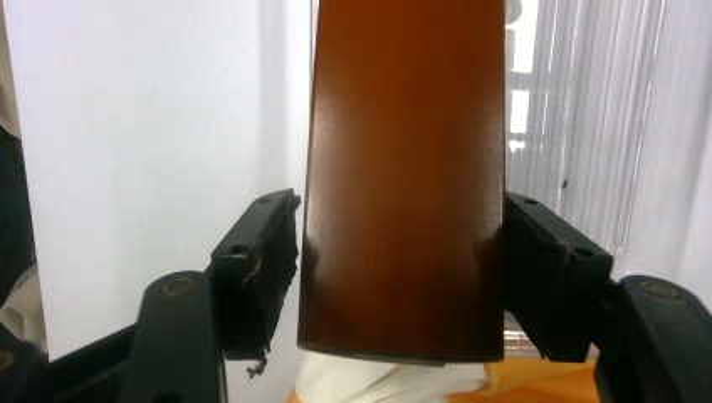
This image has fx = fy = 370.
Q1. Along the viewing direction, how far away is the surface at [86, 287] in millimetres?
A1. 206 millimetres.

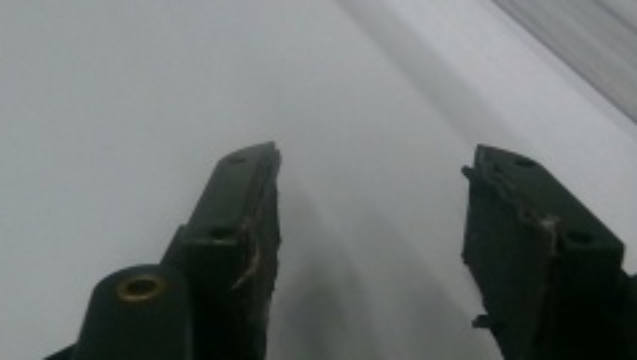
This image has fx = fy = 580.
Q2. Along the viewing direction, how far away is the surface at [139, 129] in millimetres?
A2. 142 millimetres.

